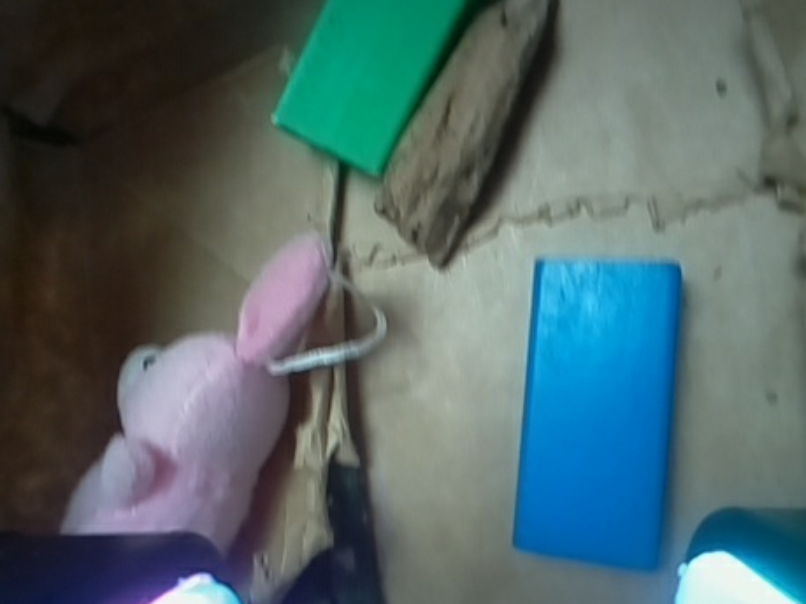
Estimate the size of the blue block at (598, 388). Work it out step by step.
Actual size ≈ 6.0 cm
Edges: (585, 561), (609, 260)
Size in the image = √((609 − 585)² + (561 − 260)²) = 302 px
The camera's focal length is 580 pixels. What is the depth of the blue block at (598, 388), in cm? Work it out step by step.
Distance from the camera = focal length × actual size ÷ size in the image = 580 × 6.0 ÷ 302 = 11.5 cm
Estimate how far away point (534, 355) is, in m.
0.120
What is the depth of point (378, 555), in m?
0.143
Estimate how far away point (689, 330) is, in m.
0.123
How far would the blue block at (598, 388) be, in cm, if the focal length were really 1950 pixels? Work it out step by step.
Distance from the camera = focal length × actual size ÷ size in the image = 1950 × 6.0 ÷ 302 = 38.7 cm
